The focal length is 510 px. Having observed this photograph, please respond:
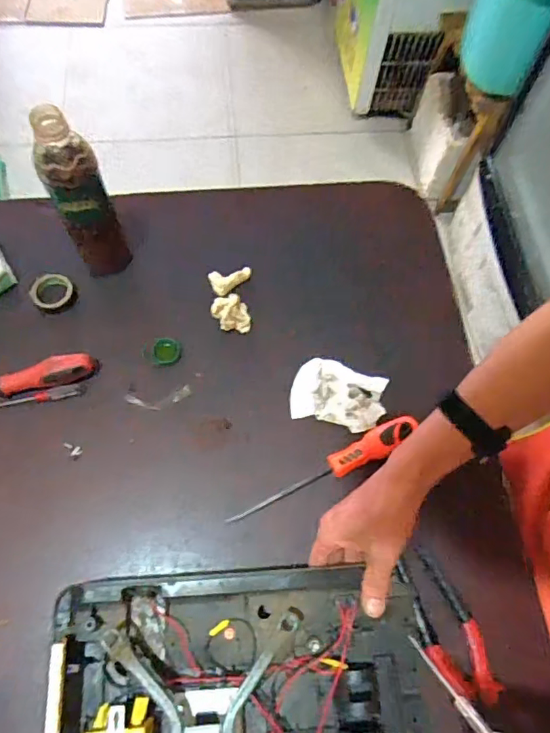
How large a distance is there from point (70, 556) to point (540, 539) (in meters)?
0.502

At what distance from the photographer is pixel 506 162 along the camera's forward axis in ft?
4.437

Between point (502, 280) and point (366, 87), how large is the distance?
2.809ft

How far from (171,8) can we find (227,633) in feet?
7.317

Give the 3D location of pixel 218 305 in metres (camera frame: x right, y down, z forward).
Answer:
(-0.068, -0.073, 0.613)

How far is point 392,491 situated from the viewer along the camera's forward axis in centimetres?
44.3

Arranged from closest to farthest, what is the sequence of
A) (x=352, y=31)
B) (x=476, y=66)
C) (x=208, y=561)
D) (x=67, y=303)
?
(x=208, y=561) → (x=67, y=303) → (x=476, y=66) → (x=352, y=31)

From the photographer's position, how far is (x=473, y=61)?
4.316 feet

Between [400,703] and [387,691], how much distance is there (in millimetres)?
15

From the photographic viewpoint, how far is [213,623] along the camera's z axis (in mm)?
461

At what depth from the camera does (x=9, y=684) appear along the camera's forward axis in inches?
18.48

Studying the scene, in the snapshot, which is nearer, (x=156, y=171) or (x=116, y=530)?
(x=116, y=530)

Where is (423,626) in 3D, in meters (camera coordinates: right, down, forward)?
(0.141, 0.247, 0.482)

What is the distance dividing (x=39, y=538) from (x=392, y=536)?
1.152ft

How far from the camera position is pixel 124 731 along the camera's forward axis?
408mm

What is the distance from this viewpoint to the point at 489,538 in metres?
0.592

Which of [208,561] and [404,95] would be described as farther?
[404,95]

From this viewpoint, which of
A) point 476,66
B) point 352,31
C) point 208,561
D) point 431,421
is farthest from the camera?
point 352,31

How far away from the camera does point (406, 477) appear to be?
17.44 inches

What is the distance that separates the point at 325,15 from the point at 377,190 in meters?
1.662

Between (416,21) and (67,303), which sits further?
(416,21)

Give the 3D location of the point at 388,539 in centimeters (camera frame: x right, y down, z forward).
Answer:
(9.8, 14.9, 43.7)

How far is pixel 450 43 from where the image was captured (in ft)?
5.074
